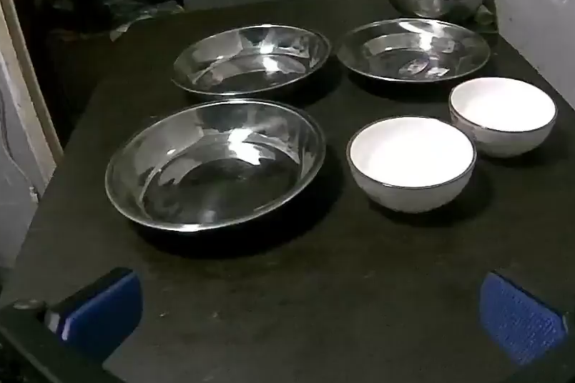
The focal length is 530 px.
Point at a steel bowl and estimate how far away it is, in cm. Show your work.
Position in the image: (223, 163)
Edge pixels: (106, 187), (325, 143)
Size in the image = √((325 - 106)² + (187 - 143)²) = 223 px
Actual size ≈ 16.6 cm
Distance = focal length × actual size / size in the image = 530 × 16.6 / 223 = 39.5 cm
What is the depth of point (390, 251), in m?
0.335
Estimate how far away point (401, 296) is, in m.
0.304
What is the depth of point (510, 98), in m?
0.422
